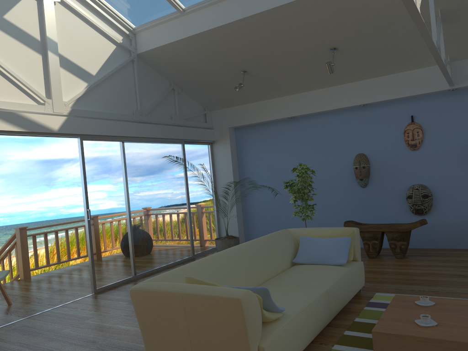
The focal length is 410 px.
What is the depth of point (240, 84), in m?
6.075
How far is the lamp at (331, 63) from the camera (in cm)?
541.2
